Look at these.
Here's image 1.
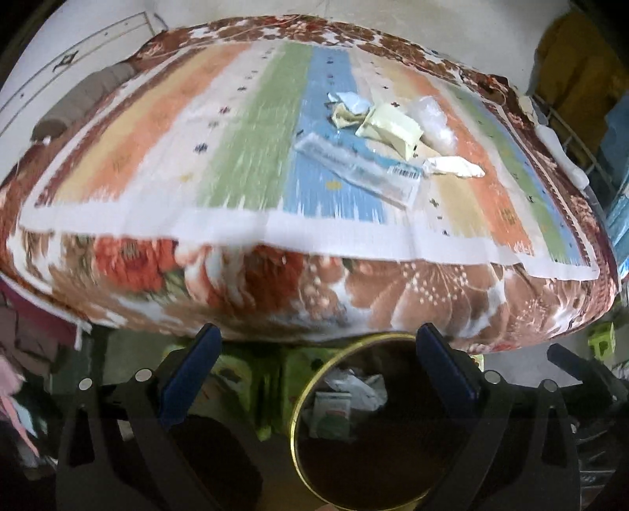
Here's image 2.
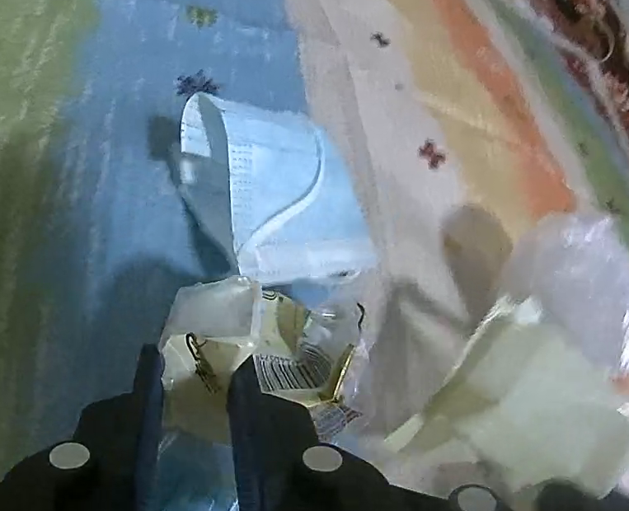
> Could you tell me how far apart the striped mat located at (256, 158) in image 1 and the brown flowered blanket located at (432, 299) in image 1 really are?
28.0cm
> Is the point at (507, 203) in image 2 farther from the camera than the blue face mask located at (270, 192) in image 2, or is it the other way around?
the point at (507, 203) in image 2
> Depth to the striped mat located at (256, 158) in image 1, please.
29.1cm
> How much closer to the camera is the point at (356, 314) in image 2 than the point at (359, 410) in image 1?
22.2cm
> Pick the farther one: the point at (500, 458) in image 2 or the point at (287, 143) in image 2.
the point at (287, 143) in image 2
